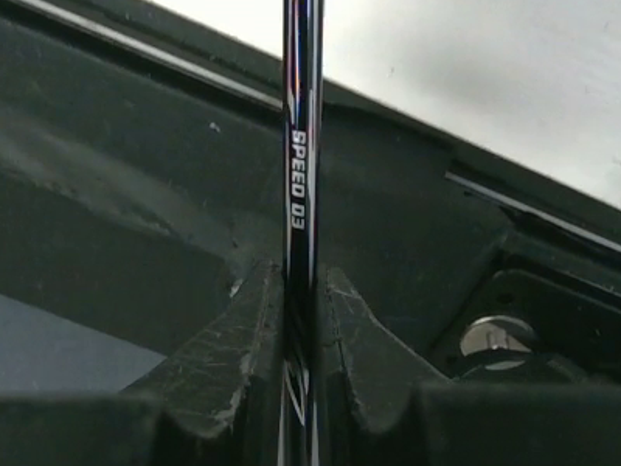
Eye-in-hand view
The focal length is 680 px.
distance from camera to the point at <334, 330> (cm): 10.1
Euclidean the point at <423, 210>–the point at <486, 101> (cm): 4.8
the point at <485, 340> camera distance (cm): 27.1
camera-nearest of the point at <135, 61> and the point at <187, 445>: point at <187, 445>
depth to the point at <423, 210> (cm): 24.8
